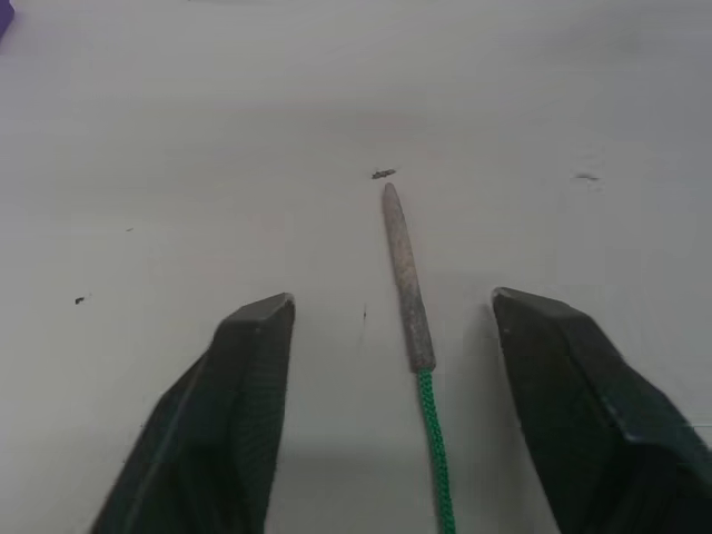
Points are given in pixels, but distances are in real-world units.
Say how far point (604, 184) is from point (451, 231). About 5.0 centimetres
Say how far point (523, 300) is from point (292, 374). About 5.1 centimetres
Say how far point (543, 294) is from point (467, 497). About 5.0 centimetres
Camera distance of point (328, 234)? About 11.7 centimetres
ok so point (467, 497) and point (451, 231), which one is further away from the camera in this shot Point (451, 231)
Depth reading at point (604, 184)? About 12.6 centimetres
